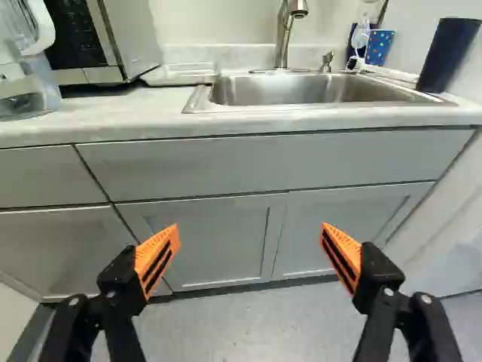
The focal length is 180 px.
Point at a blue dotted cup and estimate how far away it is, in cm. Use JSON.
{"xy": [378, 46], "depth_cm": 66.0}
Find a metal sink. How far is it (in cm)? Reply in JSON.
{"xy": [300, 90], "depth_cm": 75.0}
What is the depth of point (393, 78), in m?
0.639
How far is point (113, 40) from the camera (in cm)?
40.5
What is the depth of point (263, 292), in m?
0.853
